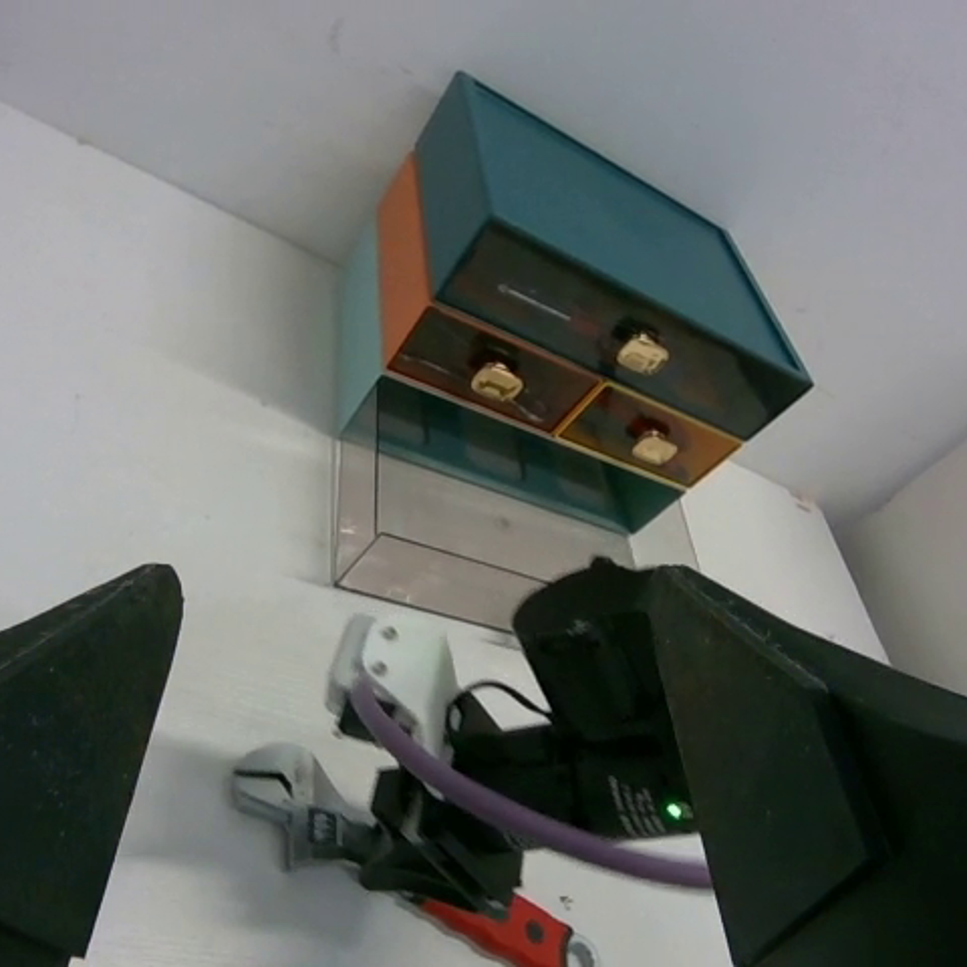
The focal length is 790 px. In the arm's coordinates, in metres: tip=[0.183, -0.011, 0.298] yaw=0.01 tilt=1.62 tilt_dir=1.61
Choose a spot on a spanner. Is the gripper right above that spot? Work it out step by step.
Spanner: at (281, 784)
Going straight down, the gripper lands at: (72, 947)
Error right in the picture ≈ 0.085 m
Error up in the picture ≈ 0.091 m
Picture right, in the arm's axes = (cos(yaw), sin(yaw)) = (cos(0.01), sin(0.01)) = (1.000, 0.010)
Picture up, in the arm's axes = (-sin(yaw), cos(yaw)) = (-0.010, 1.000)
Move = error right × picture right + error up × picture up = 0.085 × (1.000, 0.010) + 0.091 × (-0.010, 1.000) = (0.084, 0.092) m
Goal = tip + move = (0.183, -0.011) + (0.084, 0.092) = (0.267, 0.081) m
Distance to move = √(0.084² + 0.092²) = 0.125 m
Lined up (within 0.02 m)? 0.125 ≥ 0.02, so no
